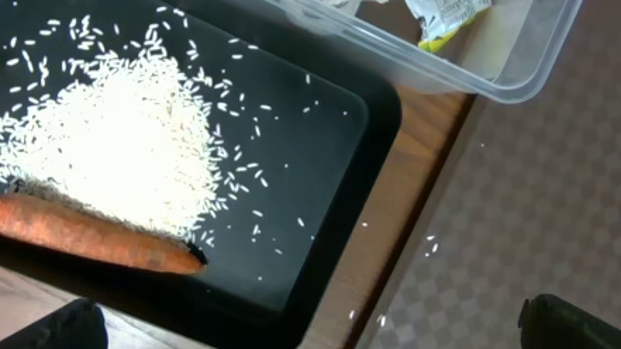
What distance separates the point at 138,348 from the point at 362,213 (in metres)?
0.173

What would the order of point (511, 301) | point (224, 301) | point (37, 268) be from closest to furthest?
point (37, 268), point (224, 301), point (511, 301)

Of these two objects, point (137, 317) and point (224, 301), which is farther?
point (224, 301)

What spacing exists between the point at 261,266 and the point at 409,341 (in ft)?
0.386

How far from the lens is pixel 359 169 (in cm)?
30.5

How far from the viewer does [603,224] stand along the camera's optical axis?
33.8 centimetres

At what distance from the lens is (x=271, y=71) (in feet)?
0.981

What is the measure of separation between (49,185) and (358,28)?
0.212 m

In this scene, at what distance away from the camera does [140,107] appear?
11.38 inches

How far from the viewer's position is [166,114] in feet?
0.957

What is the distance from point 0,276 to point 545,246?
37.0cm

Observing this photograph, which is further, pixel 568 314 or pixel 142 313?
pixel 142 313

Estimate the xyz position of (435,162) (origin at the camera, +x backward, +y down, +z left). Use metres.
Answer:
(-0.321, -0.009, -0.088)

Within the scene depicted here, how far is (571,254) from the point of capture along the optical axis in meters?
0.337

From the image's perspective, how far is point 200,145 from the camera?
296 millimetres

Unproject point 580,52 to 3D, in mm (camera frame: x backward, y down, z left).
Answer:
(-327, -88, -196)

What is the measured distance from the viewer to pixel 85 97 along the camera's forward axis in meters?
0.284

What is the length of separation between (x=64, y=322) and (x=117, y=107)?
23.2 cm

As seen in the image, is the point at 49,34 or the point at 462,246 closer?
the point at 49,34

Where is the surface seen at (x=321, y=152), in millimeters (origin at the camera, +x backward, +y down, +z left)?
(-308, -15, -7)

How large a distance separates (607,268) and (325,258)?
0.709ft

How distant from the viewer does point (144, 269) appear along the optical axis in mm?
296

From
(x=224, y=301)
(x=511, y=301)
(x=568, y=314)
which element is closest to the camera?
(x=568, y=314)
